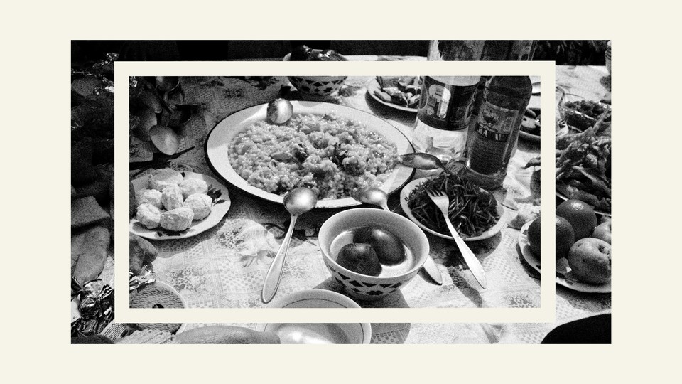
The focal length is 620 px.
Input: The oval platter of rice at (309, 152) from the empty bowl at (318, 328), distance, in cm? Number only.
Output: 31.5
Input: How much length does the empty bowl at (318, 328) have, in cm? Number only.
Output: 13.2
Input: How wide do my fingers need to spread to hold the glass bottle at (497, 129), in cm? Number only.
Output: 6.4
